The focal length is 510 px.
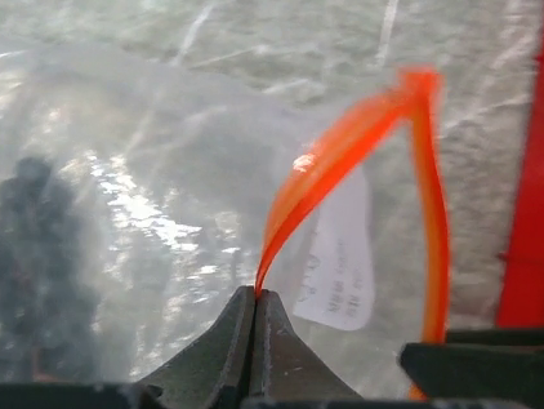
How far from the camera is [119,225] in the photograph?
1.055ft

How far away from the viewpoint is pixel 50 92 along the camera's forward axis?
0.312 meters

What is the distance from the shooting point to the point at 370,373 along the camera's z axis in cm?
35.9

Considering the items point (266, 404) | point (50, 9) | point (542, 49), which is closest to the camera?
point (266, 404)

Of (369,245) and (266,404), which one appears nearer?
(266,404)

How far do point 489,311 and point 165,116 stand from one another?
0.276m

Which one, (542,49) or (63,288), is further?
(542,49)

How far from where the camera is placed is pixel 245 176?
337 millimetres

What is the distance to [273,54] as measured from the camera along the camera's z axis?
33.9 cm

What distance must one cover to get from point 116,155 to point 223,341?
24.5 centimetres

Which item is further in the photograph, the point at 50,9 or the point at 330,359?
the point at 330,359

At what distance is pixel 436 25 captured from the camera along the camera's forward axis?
0.363m

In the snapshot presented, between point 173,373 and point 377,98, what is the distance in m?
0.305

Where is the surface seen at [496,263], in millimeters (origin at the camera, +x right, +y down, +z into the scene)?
(171, 45, 378)

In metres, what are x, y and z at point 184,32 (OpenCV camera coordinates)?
(-0.055, -0.108, 0.327)

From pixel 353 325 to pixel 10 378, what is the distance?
22.8 centimetres

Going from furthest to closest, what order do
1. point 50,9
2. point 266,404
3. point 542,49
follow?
point 542,49 → point 50,9 → point 266,404

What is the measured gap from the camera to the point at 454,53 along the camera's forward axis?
366mm

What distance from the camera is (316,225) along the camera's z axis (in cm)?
34.5

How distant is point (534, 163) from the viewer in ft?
1.188

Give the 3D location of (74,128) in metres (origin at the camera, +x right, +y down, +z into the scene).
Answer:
(-0.121, -0.046, 0.315)

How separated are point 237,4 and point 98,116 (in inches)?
4.49

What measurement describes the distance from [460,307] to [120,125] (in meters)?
0.274
